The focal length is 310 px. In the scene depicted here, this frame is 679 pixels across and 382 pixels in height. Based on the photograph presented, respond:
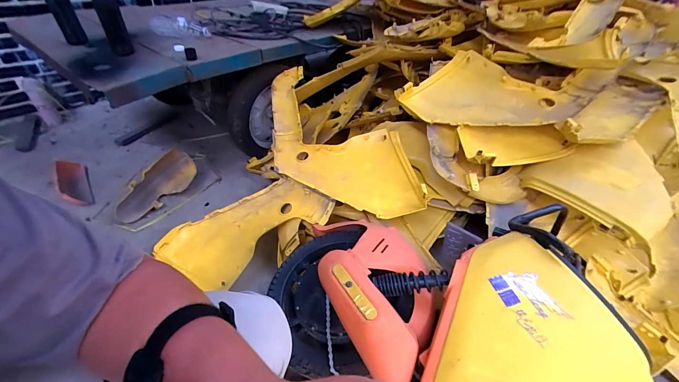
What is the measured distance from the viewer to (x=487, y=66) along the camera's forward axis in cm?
112.1

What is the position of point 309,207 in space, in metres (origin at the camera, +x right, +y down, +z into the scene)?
(-0.100, 0.056, 1.017)

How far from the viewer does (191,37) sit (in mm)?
1178

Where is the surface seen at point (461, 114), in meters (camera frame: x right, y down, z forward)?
(0.424, -0.264, 1.068)

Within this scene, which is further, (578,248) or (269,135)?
(269,135)

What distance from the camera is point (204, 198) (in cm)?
132.1

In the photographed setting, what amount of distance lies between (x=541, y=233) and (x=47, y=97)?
236.3 centimetres

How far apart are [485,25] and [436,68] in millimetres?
338

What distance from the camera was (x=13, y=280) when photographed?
0.210 m

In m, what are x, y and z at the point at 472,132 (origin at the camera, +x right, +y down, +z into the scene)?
(0.435, -0.190, 1.007)

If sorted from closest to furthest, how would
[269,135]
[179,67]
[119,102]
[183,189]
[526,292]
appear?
[526,292], [119,102], [179,67], [183,189], [269,135]

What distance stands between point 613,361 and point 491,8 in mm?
1291

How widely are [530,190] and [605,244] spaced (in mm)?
341

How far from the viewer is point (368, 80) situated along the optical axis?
5.209 feet

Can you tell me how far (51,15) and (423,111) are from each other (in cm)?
126.8

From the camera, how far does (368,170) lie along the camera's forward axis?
3.492 feet

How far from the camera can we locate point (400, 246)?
810 mm

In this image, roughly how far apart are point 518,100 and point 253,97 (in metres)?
1.027

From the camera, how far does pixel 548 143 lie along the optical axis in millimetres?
961

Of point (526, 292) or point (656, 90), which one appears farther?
point (656, 90)

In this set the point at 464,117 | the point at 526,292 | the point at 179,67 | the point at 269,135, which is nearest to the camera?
the point at 526,292

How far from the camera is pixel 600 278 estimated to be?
0.938m

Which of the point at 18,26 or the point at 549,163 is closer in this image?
the point at 549,163
